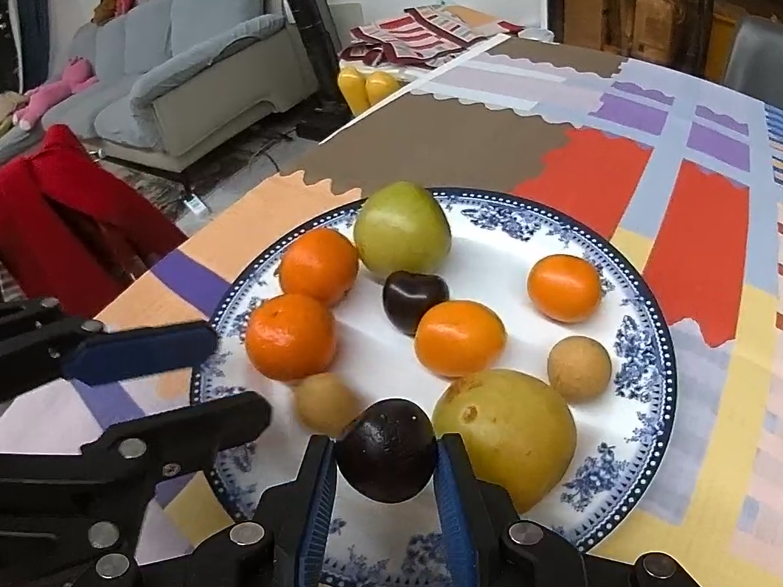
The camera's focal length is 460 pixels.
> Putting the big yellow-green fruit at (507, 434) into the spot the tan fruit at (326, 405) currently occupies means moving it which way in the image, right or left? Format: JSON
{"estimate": "left"}
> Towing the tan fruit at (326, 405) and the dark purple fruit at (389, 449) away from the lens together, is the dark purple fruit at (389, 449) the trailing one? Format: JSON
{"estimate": "yes"}
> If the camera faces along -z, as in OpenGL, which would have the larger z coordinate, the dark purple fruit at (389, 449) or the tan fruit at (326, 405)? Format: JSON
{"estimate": "the dark purple fruit"}
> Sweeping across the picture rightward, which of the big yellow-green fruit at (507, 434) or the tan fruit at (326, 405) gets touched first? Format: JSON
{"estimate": "the tan fruit"}
